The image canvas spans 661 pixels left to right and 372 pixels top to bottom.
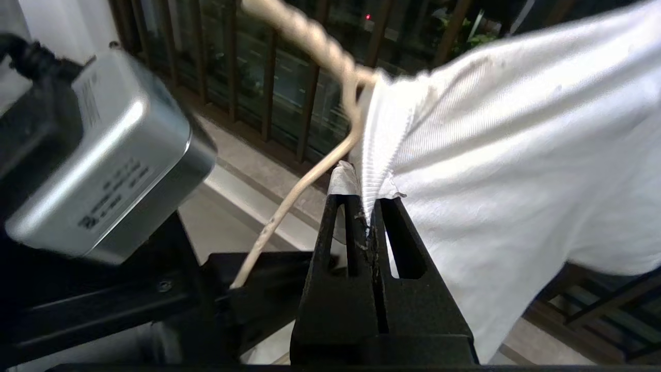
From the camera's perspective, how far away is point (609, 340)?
70.8 centimetres

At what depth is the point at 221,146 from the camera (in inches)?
40.61

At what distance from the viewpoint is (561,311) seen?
0.740 meters

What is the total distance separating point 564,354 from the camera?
727mm

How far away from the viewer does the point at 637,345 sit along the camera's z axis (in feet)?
2.325

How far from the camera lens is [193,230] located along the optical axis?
109.7cm

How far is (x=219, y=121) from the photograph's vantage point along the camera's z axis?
107.7cm
